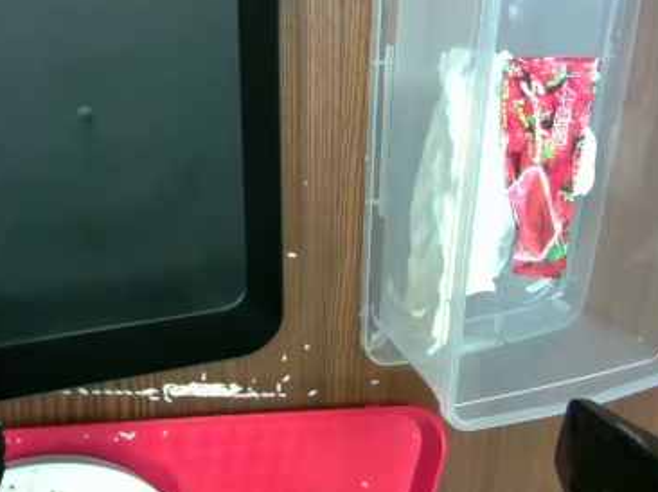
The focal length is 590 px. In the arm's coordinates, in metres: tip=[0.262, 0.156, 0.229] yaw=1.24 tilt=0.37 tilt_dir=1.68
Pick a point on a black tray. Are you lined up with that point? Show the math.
Black tray: at (56, 70)
Going straight down, the gripper lands at: (132, 160)
Error right in the image ~ -0.034 m
Error up in the image ~ 0.046 m
Image right, in the arm's axes = (cos(yaw), sin(yaw)) = (cos(1.24), sin(1.24)) = (0.325, 0.946)
Image up, in the arm's axes = (-sin(yaw), cos(yaw)) = (-0.946, 0.325)
Move = error right * image right + error up * image up = -0.034 * (0.325, 0.946) + 0.046 * (-0.946, 0.325) = (-0.055, -0.017) m
Target = tip + move = (0.262, 0.156) + (-0.055, -0.017) = (0.207, 0.139) m
Distance to move = sqrt((-0.055)**2 + (-0.017)**2) = 0.058 m
Lined up (within 0.02 m)? 0.058 >= 0.02, so no
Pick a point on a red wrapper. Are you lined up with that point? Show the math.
Red wrapper: at (549, 81)
Going straight down, the gripper lands at: (132, 160)
Error right in the image ~ 0.232 m
Error up in the image ~ 0.041 m
Image right, in the arm's axes = (cos(yaw), sin(yaw)) = (cos(1.24), sin(1.24)) = (0.325, 0.946)
Image up, in the arm's axes = (-sin(yaw), cos(yaw)) = (-0.946, 0.325)
Move = error right * image right + error up * image up = 0.232 * (0.325, 0.946) + 0.041 * (-0.946, 0.325) = (0.037, 0.233) m
Target = tip + move = (0.262, 0.156) + (0.037, 0.233) = (0.299, 0.389) m
Distance to move = sqrt(0.037**2 + 0.233**2) = 0.236 m
Lined up (within 0.02 m)? 0.236 >= 0.02, so no
